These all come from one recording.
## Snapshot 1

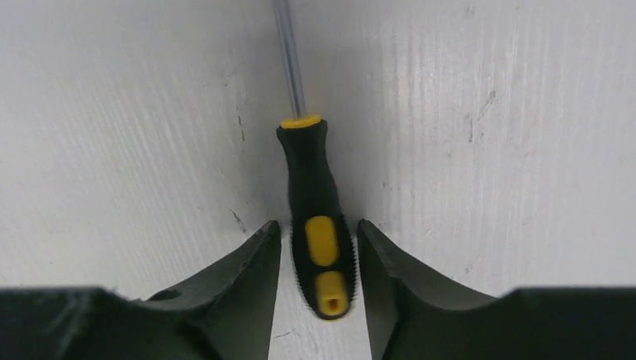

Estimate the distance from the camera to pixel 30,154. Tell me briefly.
Roughly 0.138 metres.
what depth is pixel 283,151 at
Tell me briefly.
Estimated at 0.137 metres.
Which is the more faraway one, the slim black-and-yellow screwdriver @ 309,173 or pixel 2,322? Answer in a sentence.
It would be the slim black-and-yellow screwdriver @ 309,173.
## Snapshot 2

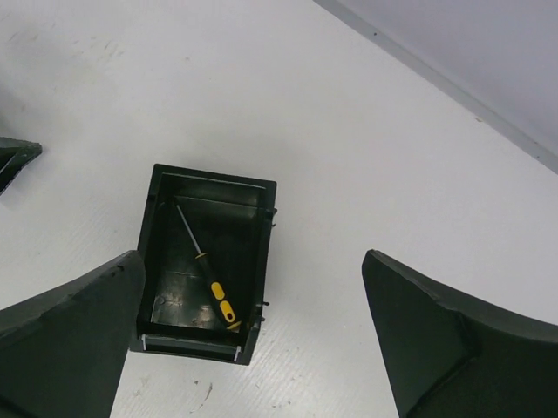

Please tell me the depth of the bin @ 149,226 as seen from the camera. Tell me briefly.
0.343 metres.
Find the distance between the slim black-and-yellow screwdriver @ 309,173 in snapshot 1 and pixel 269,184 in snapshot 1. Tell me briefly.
Just about 0.021 metres.
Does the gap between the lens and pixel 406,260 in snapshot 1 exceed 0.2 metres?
no
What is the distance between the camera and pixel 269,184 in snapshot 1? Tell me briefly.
Maybe 0.143 metres.
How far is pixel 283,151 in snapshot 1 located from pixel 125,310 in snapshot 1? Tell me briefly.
About 0.103 metres apart.
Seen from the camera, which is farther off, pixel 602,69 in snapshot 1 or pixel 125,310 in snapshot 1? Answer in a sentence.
It would be pixel 602,69 in snapshot 1.
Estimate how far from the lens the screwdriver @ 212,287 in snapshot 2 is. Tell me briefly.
Somewhere near 0.391 metres.
